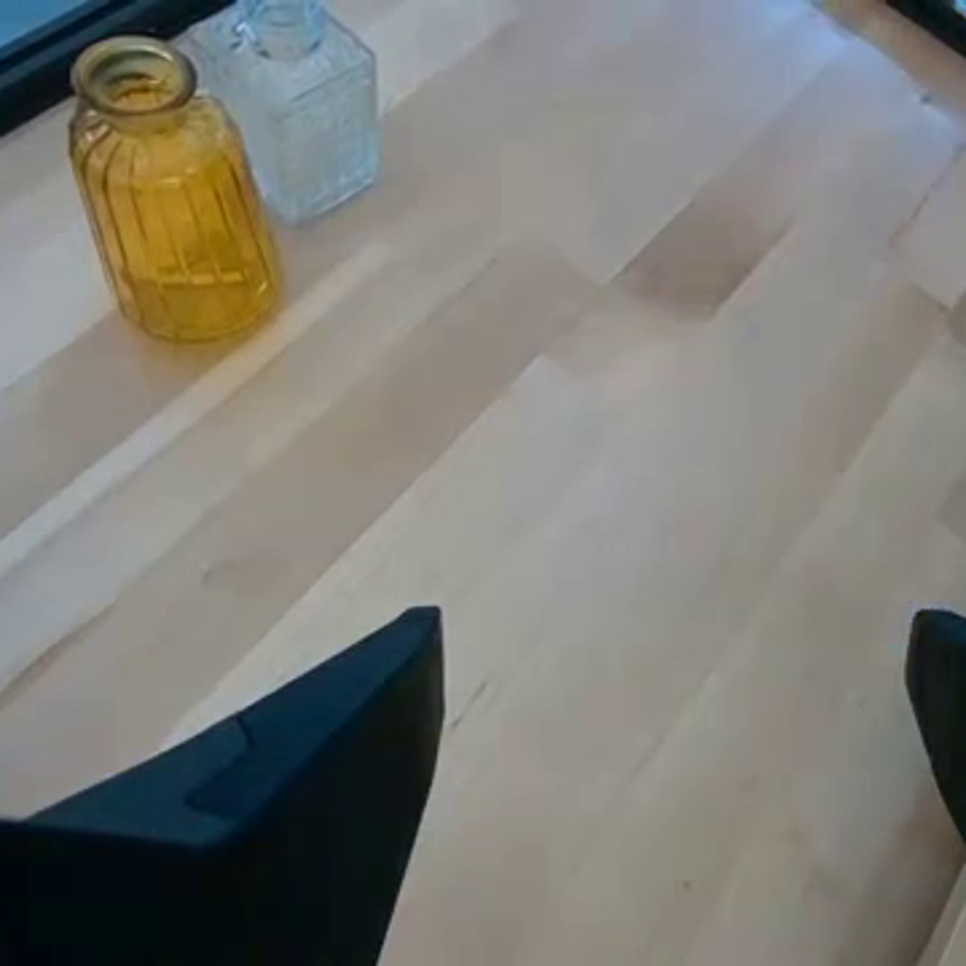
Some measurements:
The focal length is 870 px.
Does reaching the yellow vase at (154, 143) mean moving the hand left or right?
Going by the photo, left.

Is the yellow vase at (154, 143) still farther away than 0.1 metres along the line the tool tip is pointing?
Yes

